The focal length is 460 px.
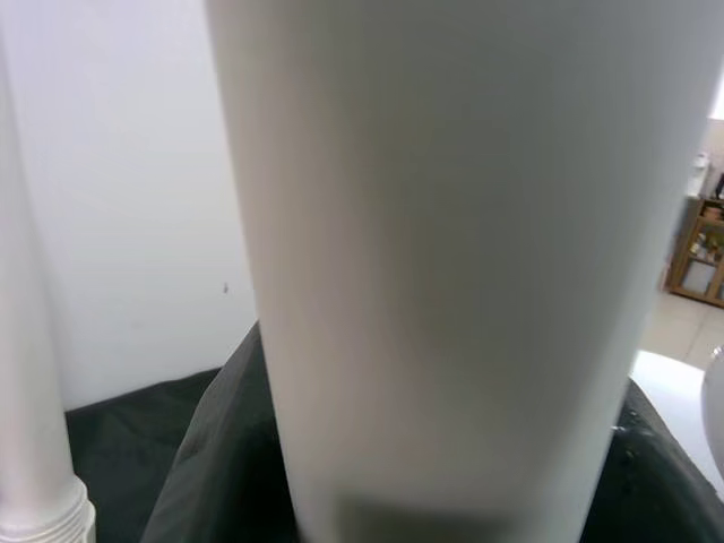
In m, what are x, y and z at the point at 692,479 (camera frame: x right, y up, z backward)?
(0.044, -0.028, -0.060)

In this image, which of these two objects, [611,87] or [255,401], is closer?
[611,87]

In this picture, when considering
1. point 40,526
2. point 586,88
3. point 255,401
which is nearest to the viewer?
point 586,88

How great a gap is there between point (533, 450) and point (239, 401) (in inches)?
1.58

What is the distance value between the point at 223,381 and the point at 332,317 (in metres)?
0.025

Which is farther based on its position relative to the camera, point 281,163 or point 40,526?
point 40,526

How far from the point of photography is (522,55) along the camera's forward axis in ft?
0.139

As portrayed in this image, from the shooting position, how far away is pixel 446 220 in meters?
0.047

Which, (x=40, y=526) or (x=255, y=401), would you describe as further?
(x=40, y=526)

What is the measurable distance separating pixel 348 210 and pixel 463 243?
1.3 cm

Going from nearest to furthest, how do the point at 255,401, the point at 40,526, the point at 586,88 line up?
the point at 586,88, the point at 255,401, the point at 40,526

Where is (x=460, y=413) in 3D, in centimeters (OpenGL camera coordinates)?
(1.2, -1.8, -5.6)

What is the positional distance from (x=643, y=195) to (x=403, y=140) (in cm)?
2.7

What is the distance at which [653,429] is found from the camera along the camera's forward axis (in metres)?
0.065

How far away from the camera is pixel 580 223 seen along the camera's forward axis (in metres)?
0.048

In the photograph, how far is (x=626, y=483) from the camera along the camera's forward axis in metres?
0.064

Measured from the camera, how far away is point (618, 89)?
44mm

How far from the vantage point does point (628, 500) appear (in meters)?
0.063

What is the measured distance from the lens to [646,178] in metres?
0.048

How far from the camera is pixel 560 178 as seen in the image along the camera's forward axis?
4.6 cm

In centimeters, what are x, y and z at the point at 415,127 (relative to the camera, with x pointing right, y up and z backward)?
(0.5, 1.4, -4.5)

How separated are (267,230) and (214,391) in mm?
27
